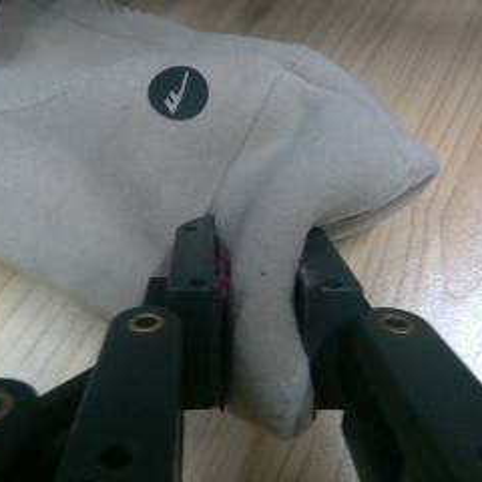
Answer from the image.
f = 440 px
If the left half of the photo were blacked out, could you still see the white glove?

no

Which half of the photo could be discarded by mistake without losing the white glove, right or left?

right

